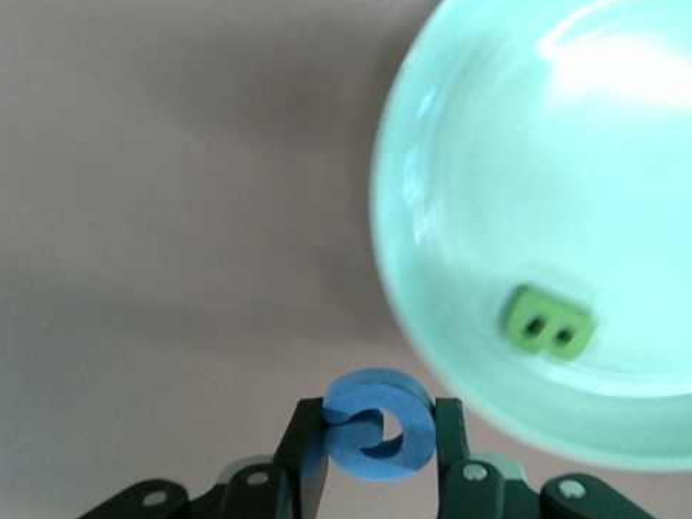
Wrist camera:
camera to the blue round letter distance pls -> around 14.9 centimeters
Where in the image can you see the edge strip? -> no edge strip in view
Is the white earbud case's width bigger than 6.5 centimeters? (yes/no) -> white earbud case not visible
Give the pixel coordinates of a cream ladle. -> not found
